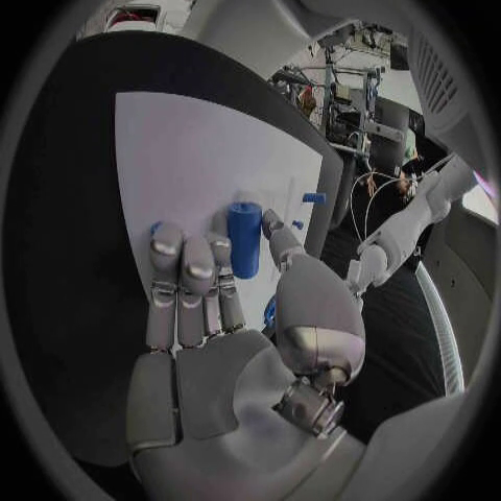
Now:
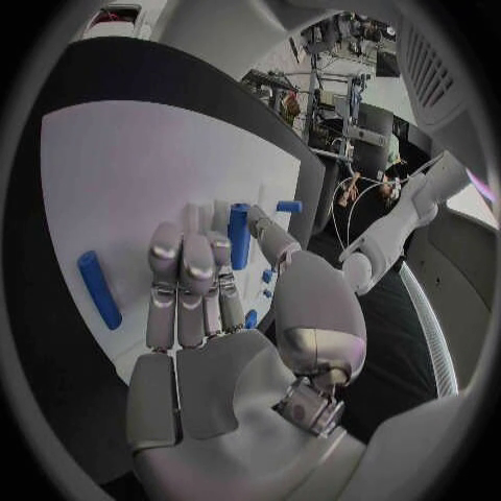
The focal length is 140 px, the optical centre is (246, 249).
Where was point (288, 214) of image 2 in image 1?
[311, 206]
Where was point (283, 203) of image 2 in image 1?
[308, 194]
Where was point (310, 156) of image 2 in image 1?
[329, 150]
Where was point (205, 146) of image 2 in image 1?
[250, 142]
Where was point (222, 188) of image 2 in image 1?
[262, 178]
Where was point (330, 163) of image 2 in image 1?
[348, 157]
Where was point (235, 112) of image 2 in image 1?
[272, 114]
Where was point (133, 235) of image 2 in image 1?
[192, 212]
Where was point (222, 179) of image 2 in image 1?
[262, 170]
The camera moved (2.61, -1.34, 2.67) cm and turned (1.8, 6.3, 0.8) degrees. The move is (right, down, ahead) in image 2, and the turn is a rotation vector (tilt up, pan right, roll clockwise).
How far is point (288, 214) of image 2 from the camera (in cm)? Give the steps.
Same point in image 1: (311, 206)
Lens distortion: too large to triangulate
Depth by eye ≈ 32.5 cm
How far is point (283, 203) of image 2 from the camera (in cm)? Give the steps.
Same point in image 1: (308, 194)
Lens distortion: too large to triangulate
Depth by eye ≈ 23.4 cm
